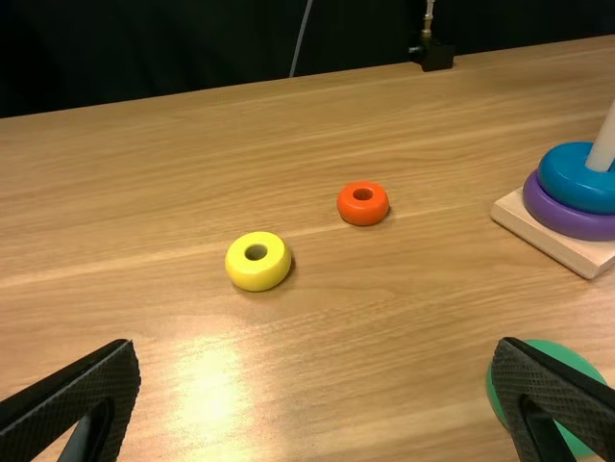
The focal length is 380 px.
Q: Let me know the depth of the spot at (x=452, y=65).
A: about 559 mm
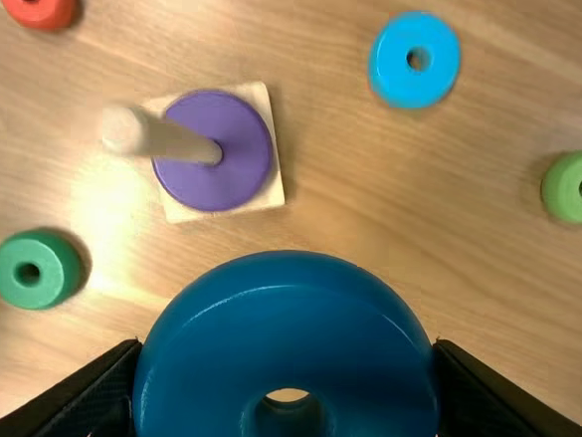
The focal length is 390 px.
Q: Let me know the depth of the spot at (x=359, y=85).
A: about 279 mm
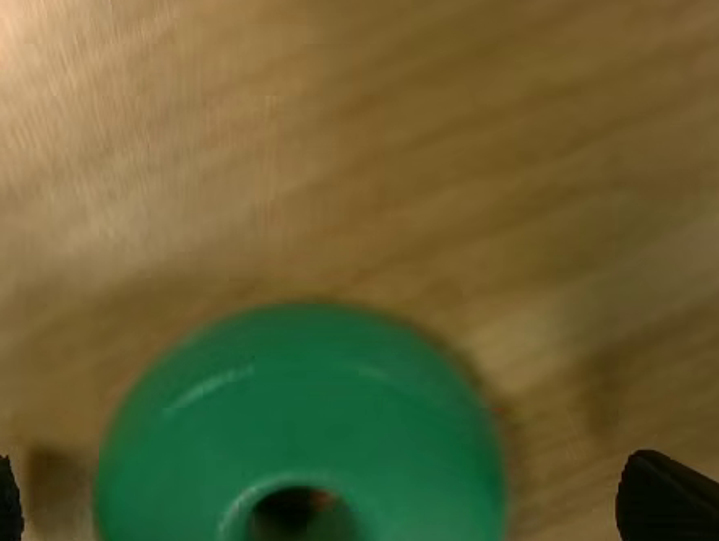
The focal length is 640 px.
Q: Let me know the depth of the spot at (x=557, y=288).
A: about 100 mm
